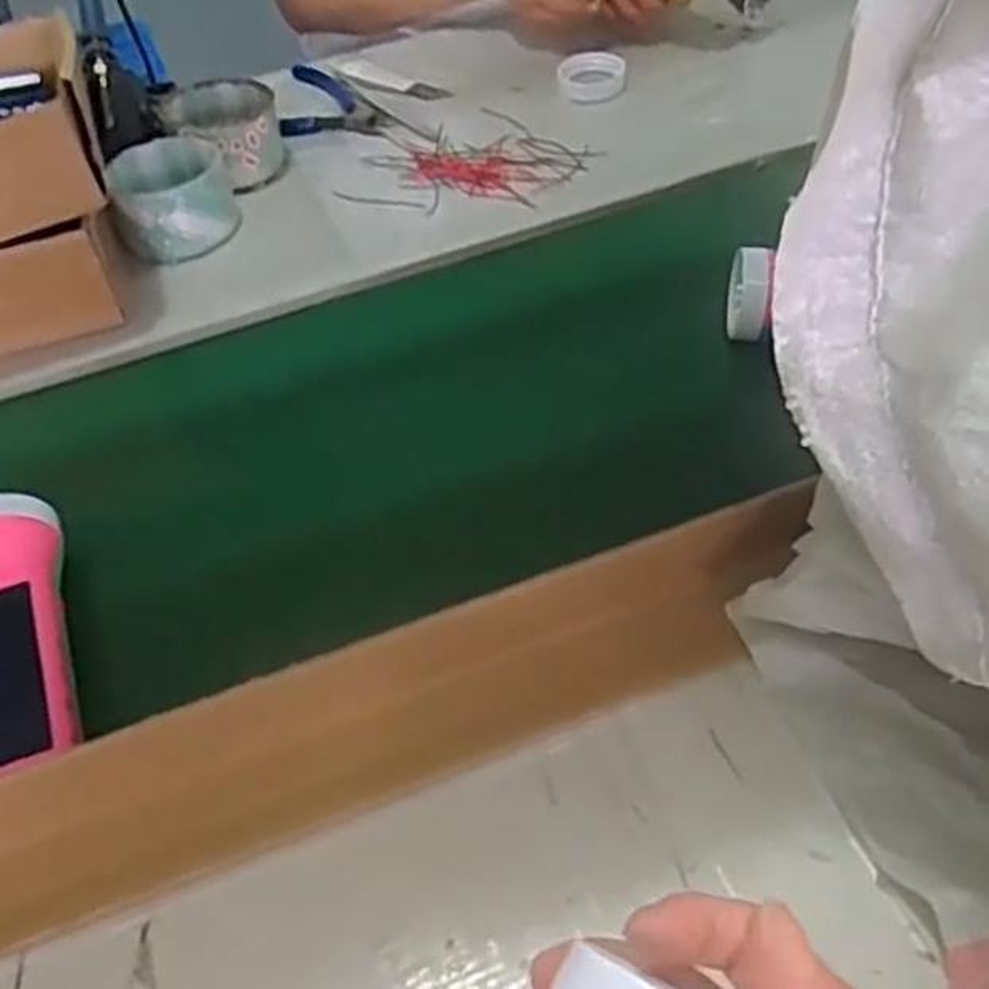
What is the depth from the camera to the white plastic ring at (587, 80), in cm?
82.8
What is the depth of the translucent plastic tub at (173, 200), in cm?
73.6
